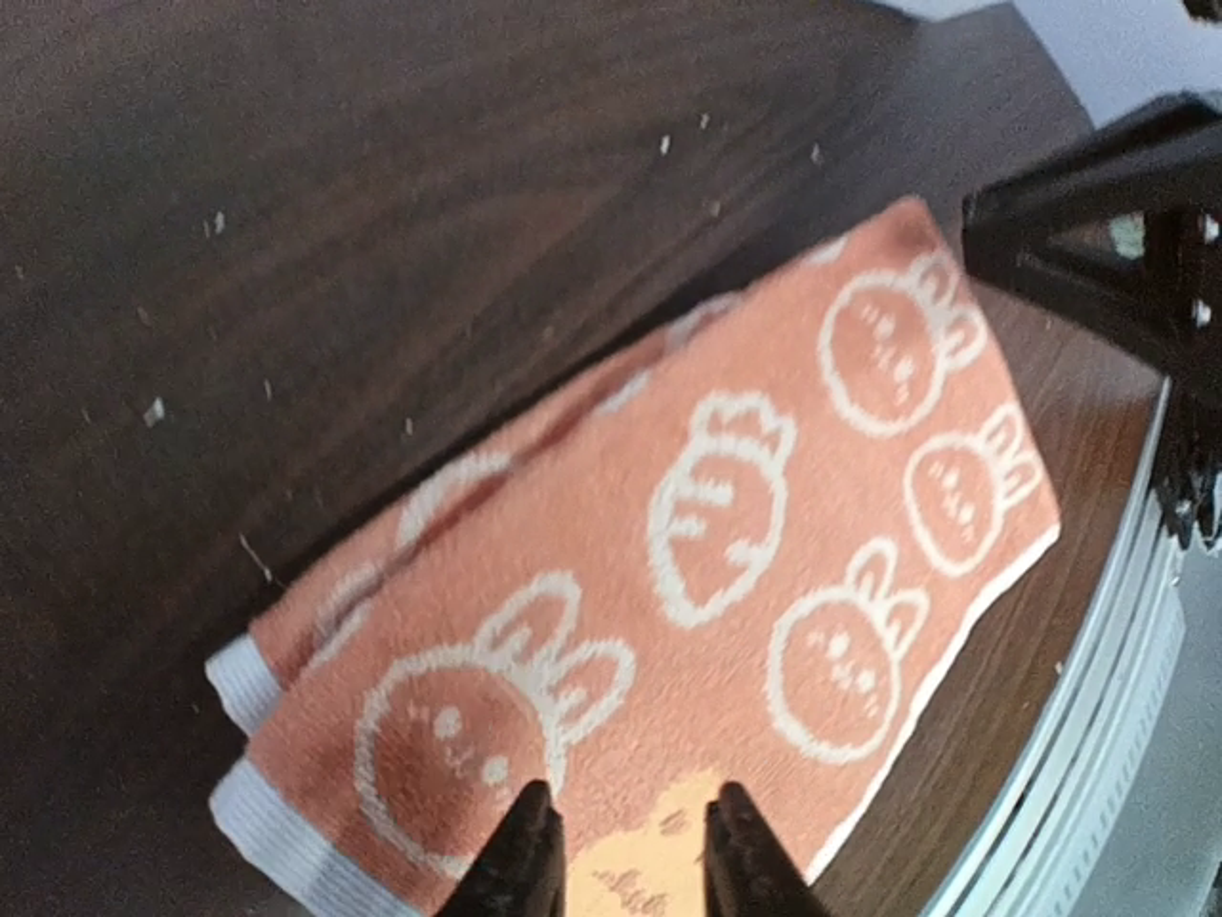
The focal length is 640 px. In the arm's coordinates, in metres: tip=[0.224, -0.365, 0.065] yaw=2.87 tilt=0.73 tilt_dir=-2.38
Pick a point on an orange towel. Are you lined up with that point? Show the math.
Orange towel: pixel (718, 564)
Going straight down, the gripper lands at: (556, 756)
Offset right in the picture ≈ 0.039 m
Offset up in the picture ≈ 0.042 m
Picture right, in the arm's axes = (cos(yaw), sin(yaw)) = (cos(2.87), sin(2.87)) = (-0.963, 0.268)
Picture up, in the arm's axes = (-sin(yaw), cos(yaw)) = (-0.268, -0.963)
Move = offset right * picture right + offset up * picture up = 0.039 * (-0.963, 0.268) + 0.042 * (-0.268, -0.963) = (-0.049, -0.030) m
New position = tip + move = (0.224, -0.365) + (-0.049, -0.030) = (0.175, -0.395) m
Distance to move = sqrt((-0.049)^2 + (-0.030)^2) = 0.057 m
Lined up (within 0.02 m)? 0.057 >= 0.02, so no
